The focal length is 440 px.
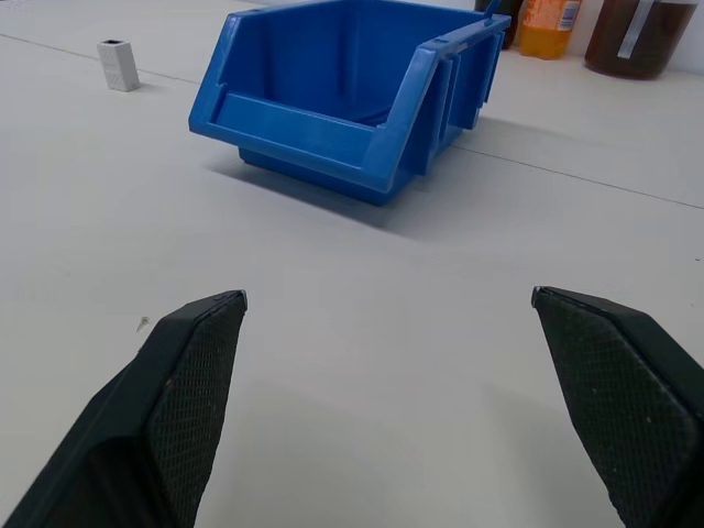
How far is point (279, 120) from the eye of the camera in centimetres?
21.8

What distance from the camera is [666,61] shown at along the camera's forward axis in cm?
48.2

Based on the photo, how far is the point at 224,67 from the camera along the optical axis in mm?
230

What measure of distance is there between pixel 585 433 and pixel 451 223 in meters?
0.154

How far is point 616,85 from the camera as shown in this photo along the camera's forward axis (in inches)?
17.88

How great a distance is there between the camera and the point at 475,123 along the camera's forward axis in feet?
1.014

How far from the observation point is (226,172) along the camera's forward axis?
260mm

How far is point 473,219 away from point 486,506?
0.150 m

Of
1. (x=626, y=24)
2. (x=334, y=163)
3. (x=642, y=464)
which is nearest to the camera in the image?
(x=642, y=464)

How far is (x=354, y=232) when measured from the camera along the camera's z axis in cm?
21.5

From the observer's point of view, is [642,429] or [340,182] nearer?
[642,429]

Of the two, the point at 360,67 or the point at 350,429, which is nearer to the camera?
the point at 350,429

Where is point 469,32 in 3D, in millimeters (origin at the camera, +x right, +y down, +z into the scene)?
(66, -128, 230)

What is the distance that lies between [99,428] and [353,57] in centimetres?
33.9

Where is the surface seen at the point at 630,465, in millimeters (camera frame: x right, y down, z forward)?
(45, 31, 68)

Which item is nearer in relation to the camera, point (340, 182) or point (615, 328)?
point (615, 328)

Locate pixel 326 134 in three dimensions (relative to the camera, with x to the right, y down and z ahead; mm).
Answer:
(-10, -65, 208)

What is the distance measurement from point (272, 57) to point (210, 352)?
0.757 ft

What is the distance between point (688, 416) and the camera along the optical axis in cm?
5.8

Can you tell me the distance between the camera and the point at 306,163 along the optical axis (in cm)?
21.2

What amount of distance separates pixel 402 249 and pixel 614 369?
138 millimetres

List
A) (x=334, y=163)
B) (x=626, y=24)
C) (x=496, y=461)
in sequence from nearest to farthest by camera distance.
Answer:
(x=496, y=461)
(x=334, y=163)
(x=626, y=24)

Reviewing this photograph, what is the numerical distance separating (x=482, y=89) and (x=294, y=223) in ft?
0.539
